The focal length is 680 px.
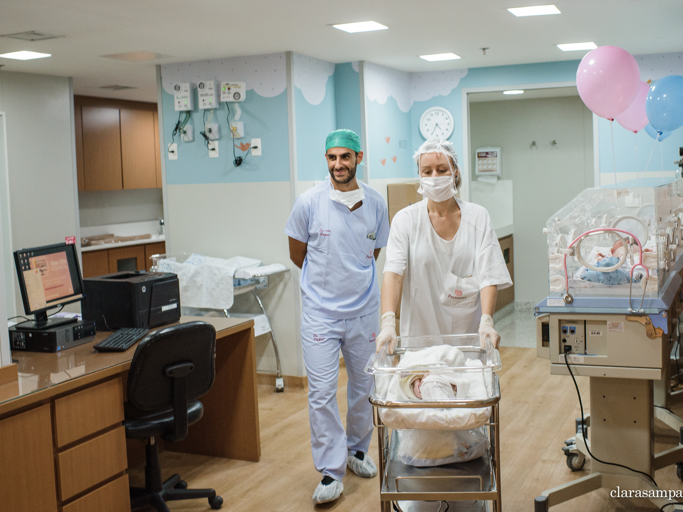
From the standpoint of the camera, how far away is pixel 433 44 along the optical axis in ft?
15.3

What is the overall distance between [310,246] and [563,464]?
1.62 metres

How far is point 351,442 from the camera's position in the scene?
3285 millimetres

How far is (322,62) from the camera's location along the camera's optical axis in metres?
5.10

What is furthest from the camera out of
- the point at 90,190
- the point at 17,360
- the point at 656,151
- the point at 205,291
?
the point at 90,190

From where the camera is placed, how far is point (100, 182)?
22.3 feet

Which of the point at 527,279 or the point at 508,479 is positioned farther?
the point at 527,279

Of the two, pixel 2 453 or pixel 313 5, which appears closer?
pixel 2 453

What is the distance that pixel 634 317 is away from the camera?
7.99ft

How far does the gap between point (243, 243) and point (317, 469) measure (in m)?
2.24

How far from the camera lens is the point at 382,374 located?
5.86 ft

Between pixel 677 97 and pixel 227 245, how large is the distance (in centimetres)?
307

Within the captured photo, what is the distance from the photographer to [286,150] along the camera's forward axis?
4.72 m

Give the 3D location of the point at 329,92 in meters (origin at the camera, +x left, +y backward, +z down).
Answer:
(0.09, -5.21, -1.25)

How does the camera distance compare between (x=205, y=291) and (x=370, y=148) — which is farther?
(x=370, y=148)

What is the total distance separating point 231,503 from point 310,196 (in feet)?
4.67

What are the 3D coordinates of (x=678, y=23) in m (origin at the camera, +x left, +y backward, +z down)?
(-2.07, -4.16, -1.43)

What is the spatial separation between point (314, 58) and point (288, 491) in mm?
3117

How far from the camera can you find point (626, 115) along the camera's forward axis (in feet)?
13.4

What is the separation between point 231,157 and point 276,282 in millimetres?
960

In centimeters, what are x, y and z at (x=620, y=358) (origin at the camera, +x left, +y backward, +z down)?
(-102, -248, 37)

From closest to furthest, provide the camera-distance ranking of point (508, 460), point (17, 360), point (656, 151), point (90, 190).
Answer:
point (17, 360)
point (508, 460)
point (656, 151)
point (90, 190)

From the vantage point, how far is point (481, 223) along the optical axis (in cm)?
246
